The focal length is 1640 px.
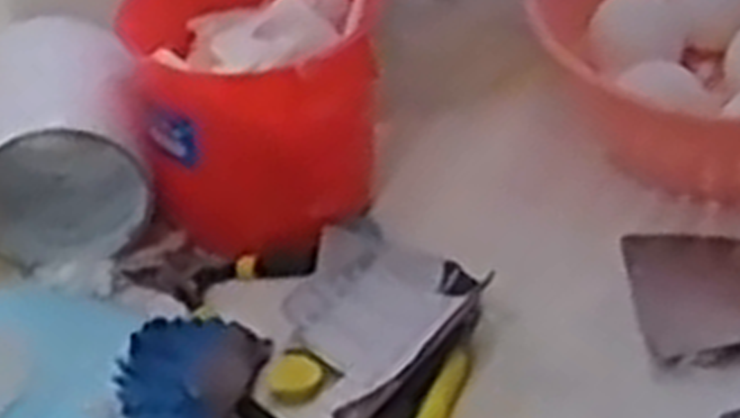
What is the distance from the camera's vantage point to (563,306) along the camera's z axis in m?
0.745

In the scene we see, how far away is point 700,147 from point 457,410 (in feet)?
0.581

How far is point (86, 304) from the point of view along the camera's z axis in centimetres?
75.8

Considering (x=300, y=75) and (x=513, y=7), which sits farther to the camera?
(x=513, y=7)

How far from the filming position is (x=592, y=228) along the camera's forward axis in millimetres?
797

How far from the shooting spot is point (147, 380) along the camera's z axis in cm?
70.4

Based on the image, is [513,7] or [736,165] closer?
[736,165]

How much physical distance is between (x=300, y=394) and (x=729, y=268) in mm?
211

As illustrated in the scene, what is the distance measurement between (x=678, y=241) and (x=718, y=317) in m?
0.069

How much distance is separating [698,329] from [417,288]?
5.06 inches

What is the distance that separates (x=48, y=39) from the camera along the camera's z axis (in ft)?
2.685

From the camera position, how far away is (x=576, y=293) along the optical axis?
0.754 meters

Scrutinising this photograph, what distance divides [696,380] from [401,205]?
17.0cm

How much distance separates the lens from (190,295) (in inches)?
30.13

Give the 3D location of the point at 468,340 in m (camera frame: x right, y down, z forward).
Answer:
(0.044, 0.059, 0.736)

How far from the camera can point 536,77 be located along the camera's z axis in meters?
0.843

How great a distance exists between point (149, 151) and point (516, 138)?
7.33 inches

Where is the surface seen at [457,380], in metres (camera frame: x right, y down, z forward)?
(0.037, 0.073, 0.702)

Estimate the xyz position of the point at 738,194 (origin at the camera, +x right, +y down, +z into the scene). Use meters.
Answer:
(0.180, -0.007, 0.791)

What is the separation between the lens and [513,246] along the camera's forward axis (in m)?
0.772
